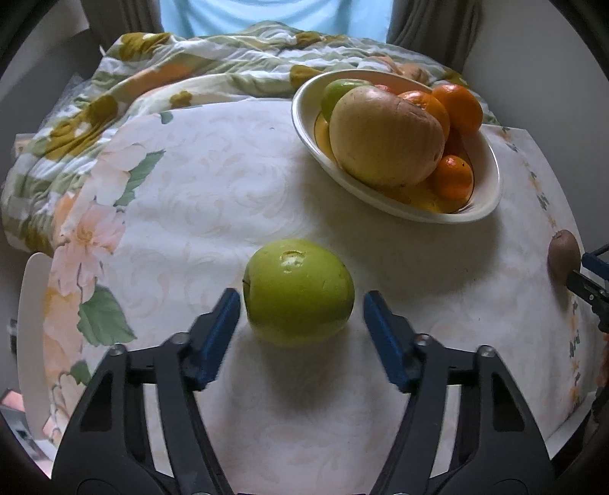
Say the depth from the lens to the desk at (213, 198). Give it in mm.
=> 165 millimetres
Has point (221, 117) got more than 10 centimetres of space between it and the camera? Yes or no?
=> yes
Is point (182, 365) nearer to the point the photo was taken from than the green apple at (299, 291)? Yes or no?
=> yes
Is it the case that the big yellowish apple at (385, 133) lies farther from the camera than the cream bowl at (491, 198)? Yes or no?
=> no
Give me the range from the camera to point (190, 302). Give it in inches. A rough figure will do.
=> 5 inches
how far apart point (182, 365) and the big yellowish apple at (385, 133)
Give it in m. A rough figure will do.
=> 0.13 metres
